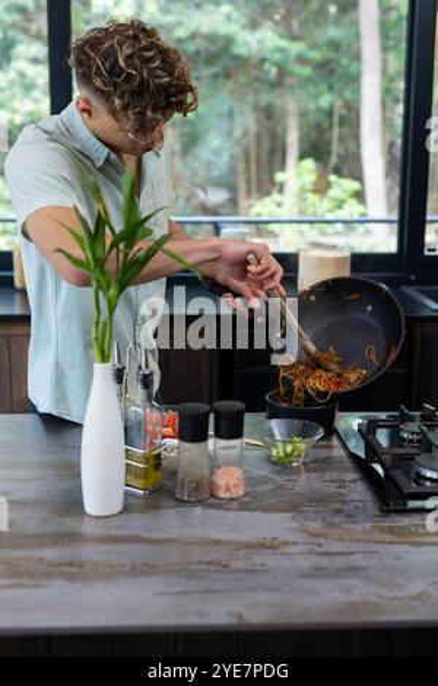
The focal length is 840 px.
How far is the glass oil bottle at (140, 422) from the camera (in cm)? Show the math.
Opposite edges: (143, 351), (143, 493)
Real size: about 26.6 cm
Size in the image = 493 - 351 = 142 px
Distance from the camera = focal length * real size / size in the image = 840 * 26.6 / 142 = 157.4 cm
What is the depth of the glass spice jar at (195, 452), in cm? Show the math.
Opposite edges: (195, 402), (192, 503)
Real size: about 18.7 cm
Size in the image = sqrt((195 - 192)^2 + (503 - 402)^2) = 101 px
Distance from the camera = focal length * real size / size in the image = 840 * 18.7 / 101 = 155.5 cm
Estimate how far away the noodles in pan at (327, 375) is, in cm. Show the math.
Opposite edges: (281, 403), (362, 369)
Real size: about 19.9 cm
Size in the image = sqrt((362 - 281)^2 + (403 - 369)^2) = 88 px
Distance from the camera = focal length * real size / size in the image = 840 * 19.9 / 88 = 190.0 cm
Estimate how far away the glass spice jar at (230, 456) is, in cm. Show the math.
Opposite edges: (228, 401), (228, 500)
Real size: about 18.7 cm
Size in the image = 500 - 401 = 99 px
Distance from the camera = focal length * real size / size in the image = 840 * 18.7 / 99 = 158.7 cm
